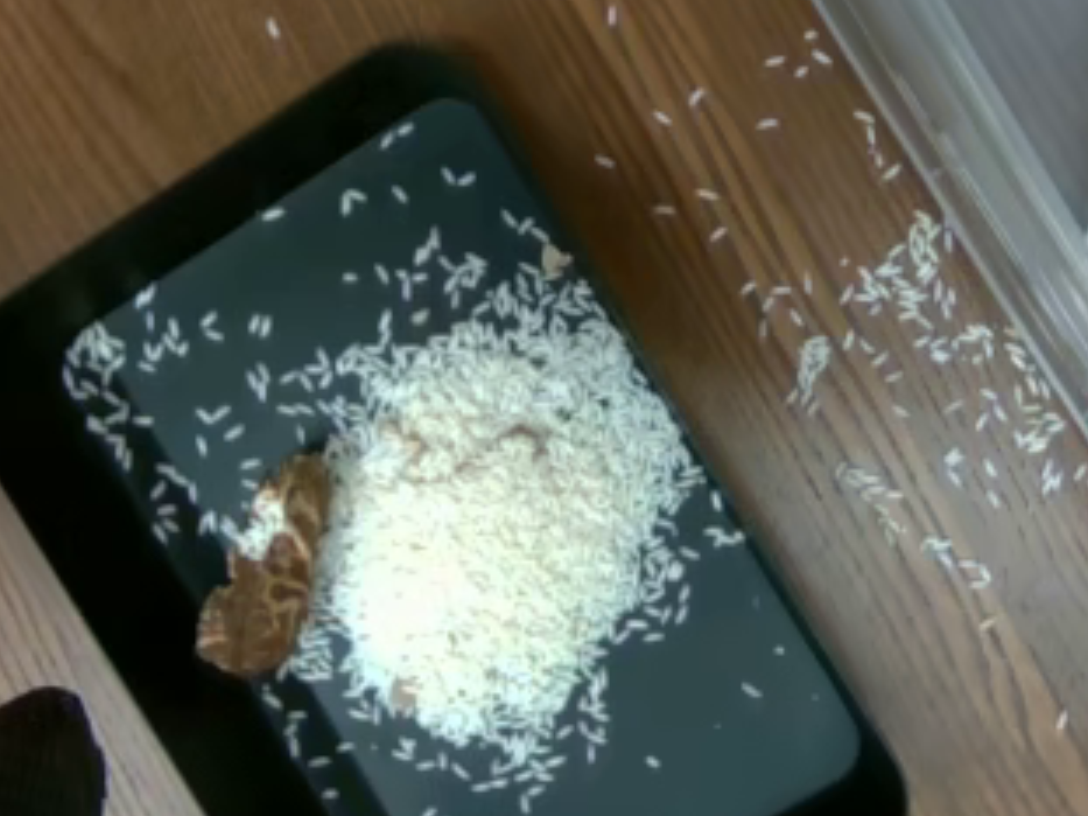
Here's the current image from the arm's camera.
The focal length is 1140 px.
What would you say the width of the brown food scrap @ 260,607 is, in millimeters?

In reality, the brown food scrap @ 260,607 is 26 millimeters wide.

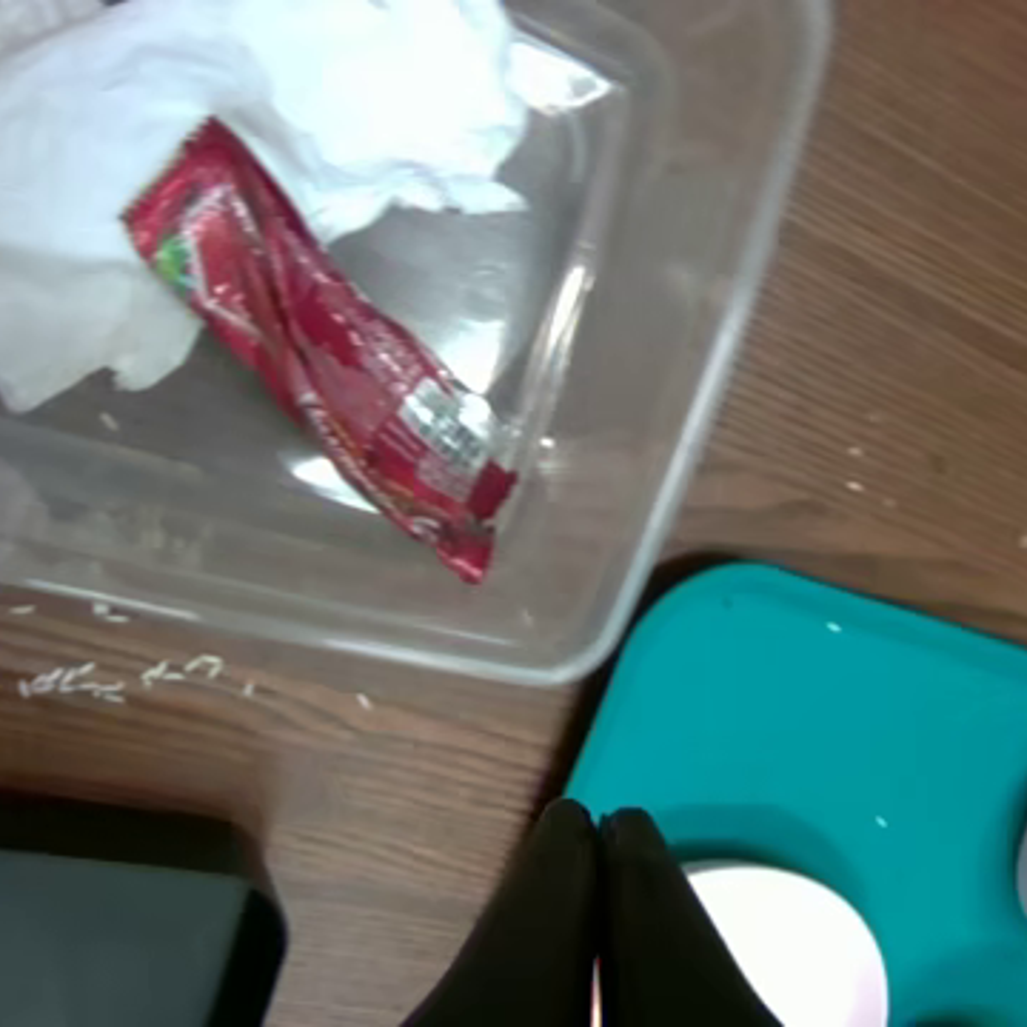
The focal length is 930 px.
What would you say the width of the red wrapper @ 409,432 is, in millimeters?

In reality, the red wrapper @ 409,432 is 40 millimeters wide.

